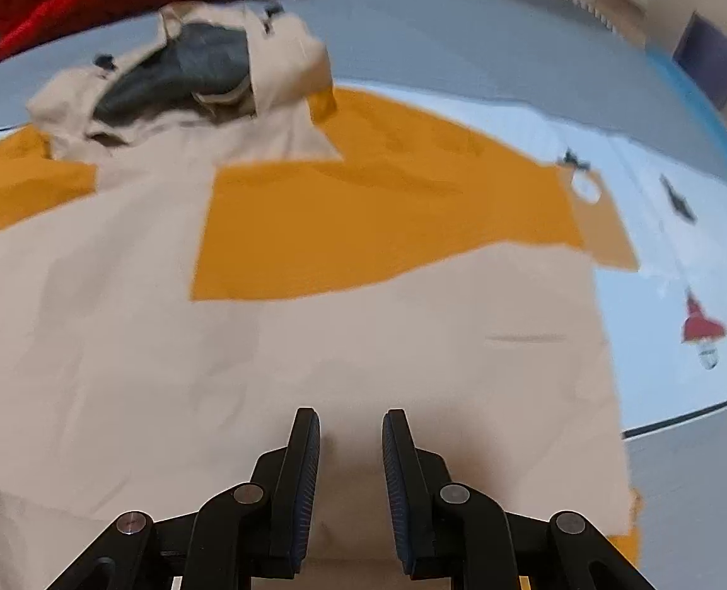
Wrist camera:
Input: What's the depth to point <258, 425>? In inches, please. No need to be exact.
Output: Seen from the camera, point <258, 425> lies at a depth of 7 inches.
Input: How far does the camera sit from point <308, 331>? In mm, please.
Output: Measured from the camera, point <308, 331> is 185 millimetres away.
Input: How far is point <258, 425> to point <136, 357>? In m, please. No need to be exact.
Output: The straight-line distance between point <258, 425> and point <136, 357> is 0.07 metres.
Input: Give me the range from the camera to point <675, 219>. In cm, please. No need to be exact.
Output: Point <675, 219> appears at a camera distance of 32 centimetres.
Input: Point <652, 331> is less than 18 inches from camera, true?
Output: Yes.
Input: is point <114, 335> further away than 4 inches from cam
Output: Yes.
